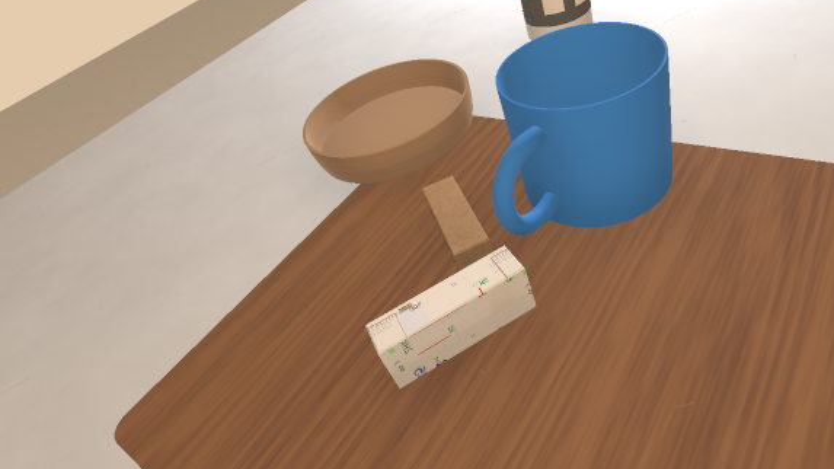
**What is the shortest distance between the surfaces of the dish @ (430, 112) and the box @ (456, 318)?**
Roughly 12.8 centimetres.

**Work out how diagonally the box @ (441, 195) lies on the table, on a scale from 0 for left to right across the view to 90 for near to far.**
Roughly 75°.

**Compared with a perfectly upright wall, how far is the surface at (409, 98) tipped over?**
Roughly 90°.

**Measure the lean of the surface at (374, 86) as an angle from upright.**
Roughly 8°.

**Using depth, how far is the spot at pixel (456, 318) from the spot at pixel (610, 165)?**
Roughly 10.4 centimetres.

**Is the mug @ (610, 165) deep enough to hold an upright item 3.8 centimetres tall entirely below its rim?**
Yep.

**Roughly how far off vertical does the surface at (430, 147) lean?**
Roughly 8°.

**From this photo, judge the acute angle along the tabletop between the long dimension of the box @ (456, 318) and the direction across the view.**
Roughly 23°.

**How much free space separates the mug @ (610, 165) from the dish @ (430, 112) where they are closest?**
Roughly 6.3 centimetres.

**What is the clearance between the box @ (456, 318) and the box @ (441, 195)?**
Roughly 1.9 centimetres.

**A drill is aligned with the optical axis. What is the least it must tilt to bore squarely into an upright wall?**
Roughly 40°.

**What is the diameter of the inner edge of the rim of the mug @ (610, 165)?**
Roughly 8.3 centimetres.

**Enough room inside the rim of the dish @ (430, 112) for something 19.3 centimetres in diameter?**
Nope.

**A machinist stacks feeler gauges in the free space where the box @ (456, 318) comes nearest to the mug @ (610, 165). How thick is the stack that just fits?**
Roughly 0.8 centimetres.

